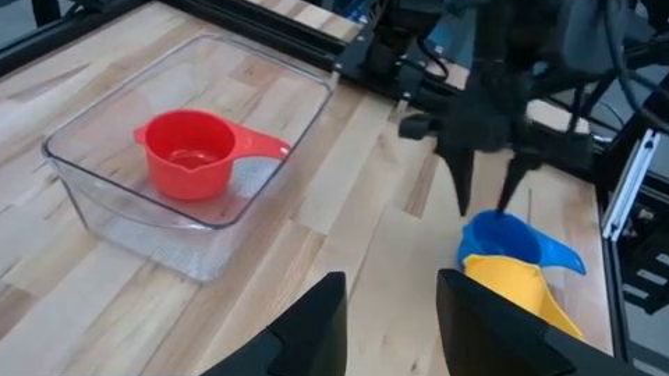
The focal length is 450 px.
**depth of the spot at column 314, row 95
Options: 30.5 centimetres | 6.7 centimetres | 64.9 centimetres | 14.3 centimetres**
64.9 centimetres

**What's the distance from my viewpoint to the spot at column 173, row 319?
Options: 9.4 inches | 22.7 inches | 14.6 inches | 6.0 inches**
14.6 inches

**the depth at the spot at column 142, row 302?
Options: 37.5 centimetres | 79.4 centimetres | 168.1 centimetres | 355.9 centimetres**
37.5 centimetres

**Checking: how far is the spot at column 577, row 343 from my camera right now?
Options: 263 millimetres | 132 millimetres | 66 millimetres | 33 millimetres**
66 millimetres

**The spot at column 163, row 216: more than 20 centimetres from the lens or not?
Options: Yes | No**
Yes

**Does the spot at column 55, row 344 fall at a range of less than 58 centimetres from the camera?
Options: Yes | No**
Yes

